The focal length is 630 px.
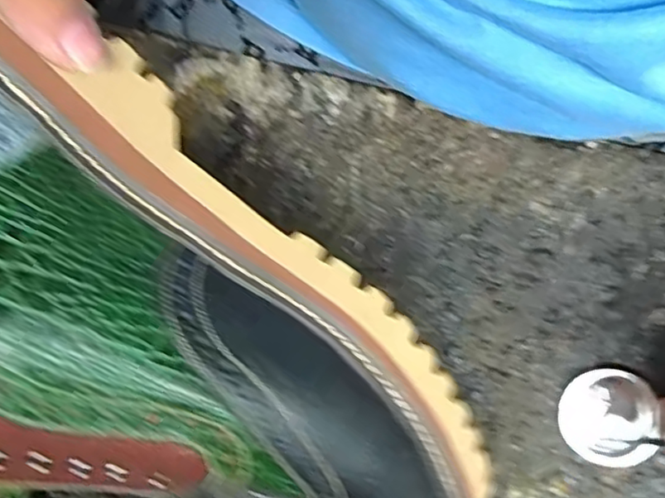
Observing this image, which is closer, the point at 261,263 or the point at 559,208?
the point at 261,263

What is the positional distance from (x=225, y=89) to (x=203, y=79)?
0.014 m

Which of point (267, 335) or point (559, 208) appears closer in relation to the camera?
point (267, 335)

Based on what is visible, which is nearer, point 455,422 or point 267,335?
point 267,335

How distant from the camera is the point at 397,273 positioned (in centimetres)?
32.9

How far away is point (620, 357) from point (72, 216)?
26.7 cm

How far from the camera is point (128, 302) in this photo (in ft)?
0.647

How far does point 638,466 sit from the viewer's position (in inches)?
12.35

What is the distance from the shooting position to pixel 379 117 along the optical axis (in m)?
0.338

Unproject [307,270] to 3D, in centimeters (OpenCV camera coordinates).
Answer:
(-0.9, 0.8, 23.2)

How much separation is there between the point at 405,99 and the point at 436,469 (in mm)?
188

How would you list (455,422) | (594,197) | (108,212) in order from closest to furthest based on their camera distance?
(108,212) < (455,422) < (594,197)

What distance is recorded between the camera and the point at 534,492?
32.5cm

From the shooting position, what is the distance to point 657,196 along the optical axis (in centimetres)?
31.9

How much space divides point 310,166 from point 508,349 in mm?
141

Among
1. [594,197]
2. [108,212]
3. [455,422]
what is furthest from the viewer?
[594,197]

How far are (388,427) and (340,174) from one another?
14.4cm

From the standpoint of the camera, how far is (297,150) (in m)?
0.340

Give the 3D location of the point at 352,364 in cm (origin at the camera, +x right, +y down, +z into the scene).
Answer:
(0.7, 4.2, 23.3)

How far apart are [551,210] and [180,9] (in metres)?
0.238

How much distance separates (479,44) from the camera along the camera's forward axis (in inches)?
10.06

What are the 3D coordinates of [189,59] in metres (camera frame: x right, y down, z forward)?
(-0.078, -0.104, 0.350)

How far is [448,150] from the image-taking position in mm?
331
